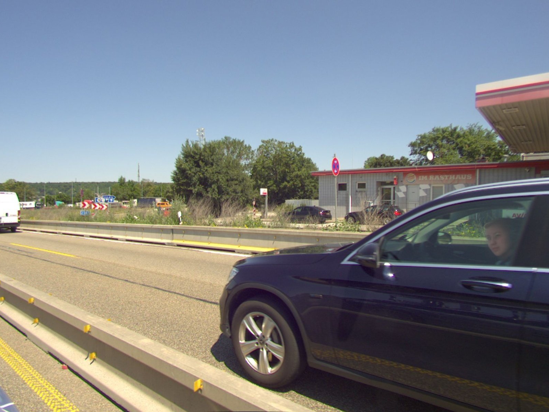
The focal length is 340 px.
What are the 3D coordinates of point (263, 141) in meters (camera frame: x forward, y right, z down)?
(67.91, -2.37, -12.36)

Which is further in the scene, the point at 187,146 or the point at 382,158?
the point at 382,158

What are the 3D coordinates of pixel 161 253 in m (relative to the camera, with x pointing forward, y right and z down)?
(11.58, -3.90, 1.61)

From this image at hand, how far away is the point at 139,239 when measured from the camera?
597 inches

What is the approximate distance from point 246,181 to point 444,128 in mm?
33329

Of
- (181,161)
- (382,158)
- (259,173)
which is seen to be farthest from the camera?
(259,173)

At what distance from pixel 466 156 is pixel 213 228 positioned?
4612 centimetres

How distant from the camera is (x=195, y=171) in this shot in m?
38.8

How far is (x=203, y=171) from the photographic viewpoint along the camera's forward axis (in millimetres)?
38899

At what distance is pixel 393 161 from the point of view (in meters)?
62.1

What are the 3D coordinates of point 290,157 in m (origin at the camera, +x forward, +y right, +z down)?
(63.95, 2.81, -8.79)

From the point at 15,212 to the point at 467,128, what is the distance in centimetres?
5746

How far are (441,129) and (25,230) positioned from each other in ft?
176

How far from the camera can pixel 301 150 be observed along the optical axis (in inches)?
2625

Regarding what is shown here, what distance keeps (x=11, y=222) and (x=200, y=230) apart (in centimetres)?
1743

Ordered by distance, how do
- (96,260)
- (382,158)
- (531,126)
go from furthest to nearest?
1. (382,158)
2. (531,126)
3. (96,260)

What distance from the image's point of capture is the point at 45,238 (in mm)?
18658

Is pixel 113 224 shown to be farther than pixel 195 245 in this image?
Yes

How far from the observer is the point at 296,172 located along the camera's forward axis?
64.8 m

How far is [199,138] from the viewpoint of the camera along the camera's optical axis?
150 feet

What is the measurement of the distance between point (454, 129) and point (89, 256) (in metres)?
52.6

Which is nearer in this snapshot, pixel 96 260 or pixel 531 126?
pixel 96 260

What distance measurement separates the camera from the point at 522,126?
53.6 ft
